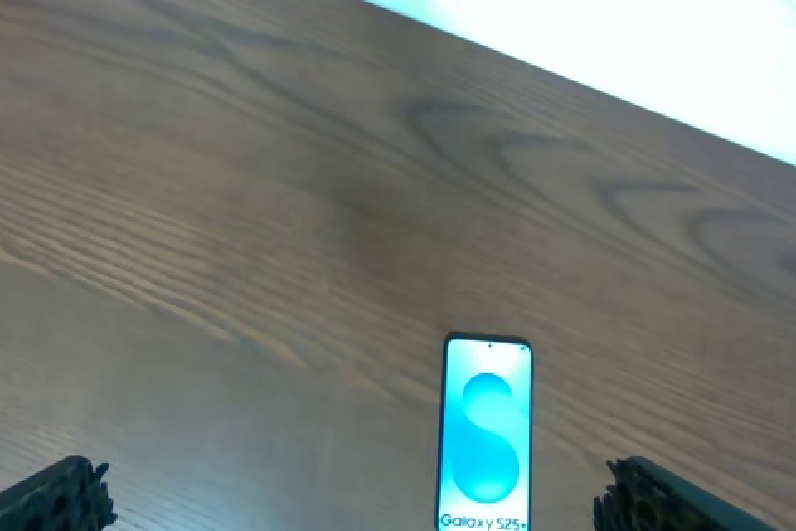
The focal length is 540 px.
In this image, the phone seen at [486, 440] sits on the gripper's right.
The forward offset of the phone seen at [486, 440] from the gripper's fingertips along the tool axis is 268mm.
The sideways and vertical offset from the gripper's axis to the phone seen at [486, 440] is 109mm to the right and 220mm down.
